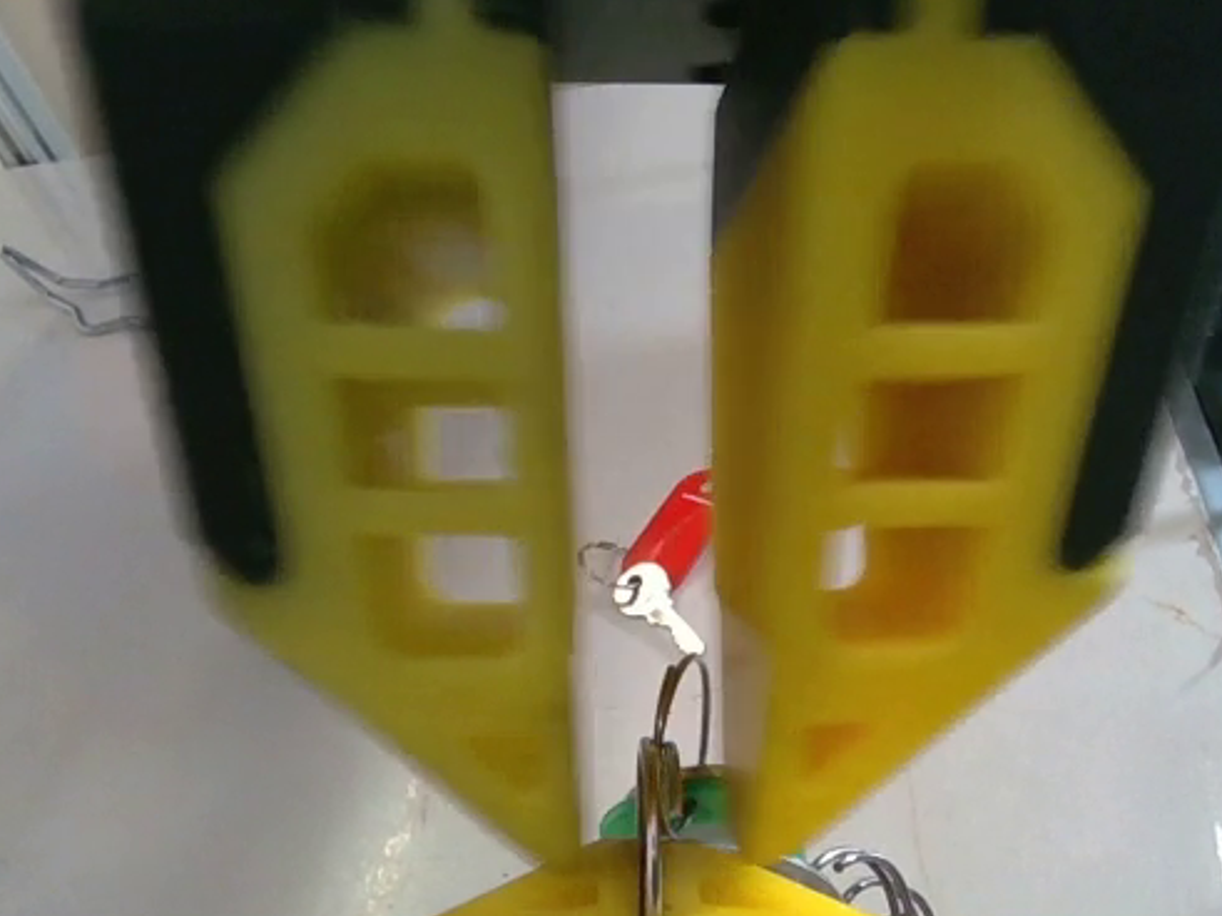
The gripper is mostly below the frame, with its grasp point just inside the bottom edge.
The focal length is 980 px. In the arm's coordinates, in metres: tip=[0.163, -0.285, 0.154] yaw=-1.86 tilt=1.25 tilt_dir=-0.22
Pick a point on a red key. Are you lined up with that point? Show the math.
Red key: at (670, 531)
Where the gripper would land if lowered straight down: (655, 898)
Offset right in the picture ~ -0.019 m
Offset up in the picture ~ 0.179 m
Picture right, in the arm's axes = (cos(yaw), sin(yaw)) = (cos(-1.86), sin(-1.86)) = (-0.285, -0.958)
Picture up, in the arm's axes = (-sin(yaw), cos(yaw)) = (0.958, -0.285)
Move = offset right * picture right + offset up * picture up = -0.019 * (-0.285, -0.958) + 0.179 * (0.958, -0.285) = (0.177, -0.033) m
New position = tip + move = (0.163, -0.285) + (0.177, -0.033) = (0.340, -0.318) m
Distance to move = sqrt(0.177**2 + (-0.033)**2) = 0.180 m
Lined up (within 0.02 m)? 0.180 >= 0.02, so no
